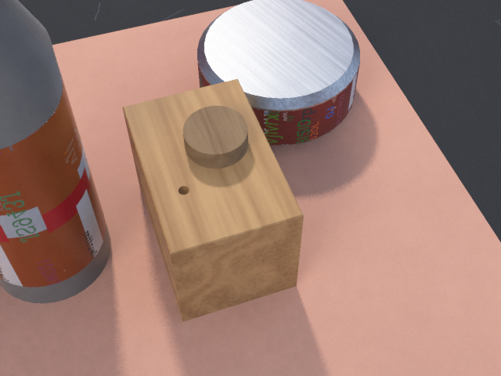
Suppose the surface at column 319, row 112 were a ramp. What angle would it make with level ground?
90 deg
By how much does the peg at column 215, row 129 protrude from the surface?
0.9 cm
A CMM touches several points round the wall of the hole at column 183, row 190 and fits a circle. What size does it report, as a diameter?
0.4 cm
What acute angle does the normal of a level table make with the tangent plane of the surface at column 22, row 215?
0 deg
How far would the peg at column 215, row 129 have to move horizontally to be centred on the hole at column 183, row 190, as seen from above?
2.7 cm
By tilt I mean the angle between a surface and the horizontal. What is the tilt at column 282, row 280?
90 deg
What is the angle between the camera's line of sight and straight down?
37 deg
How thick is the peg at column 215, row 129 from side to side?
2.7 cm
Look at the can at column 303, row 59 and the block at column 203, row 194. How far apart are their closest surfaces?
0.8 cm
